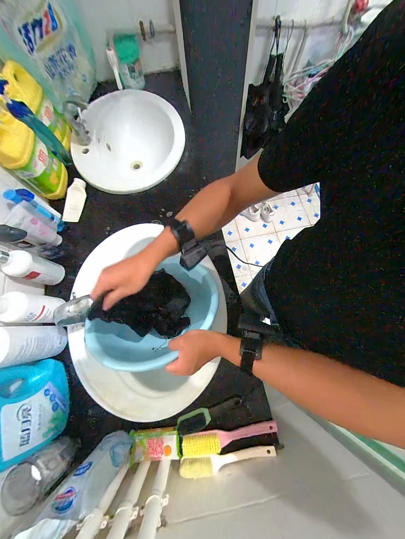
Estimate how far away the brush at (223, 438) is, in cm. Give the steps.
Edge pixels: (181, 447), (277, 431)
True size across the line of sight ≈ 22.5 cm
Size in pixels = √((277 - 181)² + (447 - 431)²) = 97 px
Focal length ≈ 180 px
Depth = focal length × true size / size in pixels = 180 × 22.5 / 97 = 41.8 cm
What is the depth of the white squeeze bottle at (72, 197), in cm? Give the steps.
Edge pixels: (79, 178), (71, 222)
True size across the line of sight ≈ 15.8 cm
Size in pixels = √((79 - 71)² + (222 - 178)²) = 45 px
Depth = focal length × true size / size in pixels = 180 × 15.8 / 45 = 63.2 cm
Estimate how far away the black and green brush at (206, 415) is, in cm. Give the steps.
Edge pixels: (175, 429), (242, 400)
True size across the line of sight ≈ 17.8 cm
Size in pixels = √((242 - 175)² + (429 - 400)²) = 73 px
Depth = focal length × true size / size in pixels = 180 × 17.8 / 73 = 43.9 cm
